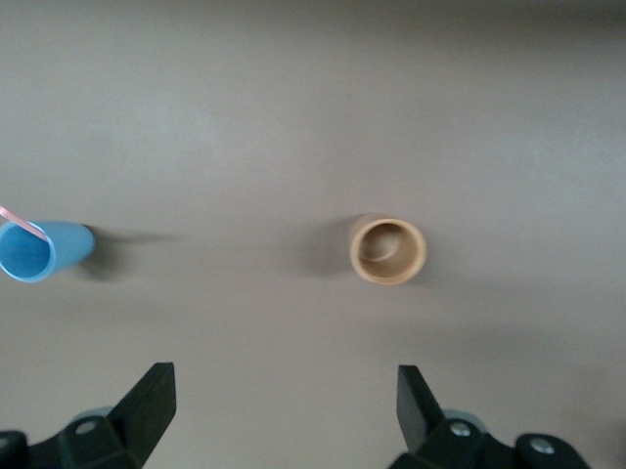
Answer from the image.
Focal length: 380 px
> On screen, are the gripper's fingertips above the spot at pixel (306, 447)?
Yes.
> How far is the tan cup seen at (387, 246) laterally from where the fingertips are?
I'd say 12.0 cm to the right.
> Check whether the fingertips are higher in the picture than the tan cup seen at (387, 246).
No.
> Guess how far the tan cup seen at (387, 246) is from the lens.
55.3 cm from the camera.
